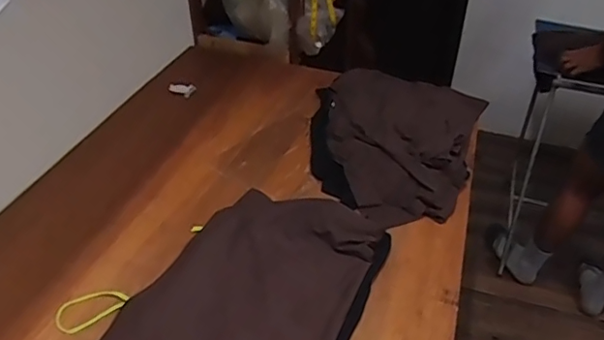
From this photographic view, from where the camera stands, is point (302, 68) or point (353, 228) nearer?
point (353, 228)

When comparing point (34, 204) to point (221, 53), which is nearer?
point (34, 204)

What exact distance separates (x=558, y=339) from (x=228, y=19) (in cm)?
155.6

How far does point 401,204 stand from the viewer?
1.17 m

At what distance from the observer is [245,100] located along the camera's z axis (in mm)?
1538

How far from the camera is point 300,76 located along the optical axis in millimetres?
1595

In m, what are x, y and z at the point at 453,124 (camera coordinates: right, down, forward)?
(0.391, -0.118, 1.378)

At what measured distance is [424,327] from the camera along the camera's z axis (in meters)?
0.92

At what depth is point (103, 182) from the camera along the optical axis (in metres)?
1.26

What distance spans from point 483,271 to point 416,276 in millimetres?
1214

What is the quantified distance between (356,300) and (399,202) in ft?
0.96

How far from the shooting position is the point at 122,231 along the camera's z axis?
1.11 m

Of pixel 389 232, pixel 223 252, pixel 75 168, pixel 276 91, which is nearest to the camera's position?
pixel 223 252

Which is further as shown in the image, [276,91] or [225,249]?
[276,91]

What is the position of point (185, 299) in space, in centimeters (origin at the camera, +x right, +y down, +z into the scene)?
(-20.1, 22.7, 96.6)

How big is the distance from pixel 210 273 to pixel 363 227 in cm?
29.9

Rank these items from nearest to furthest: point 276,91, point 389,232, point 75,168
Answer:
point 389,232
point 75,168
point 276,91

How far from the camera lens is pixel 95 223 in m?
1.14

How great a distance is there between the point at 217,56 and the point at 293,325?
94.5 centimetres

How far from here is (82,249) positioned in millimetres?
1068

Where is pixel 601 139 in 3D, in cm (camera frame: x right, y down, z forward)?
(86.9, -8.9, 150.1)

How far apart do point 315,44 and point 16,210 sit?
90.2 centimetres

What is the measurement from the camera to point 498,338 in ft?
6.01
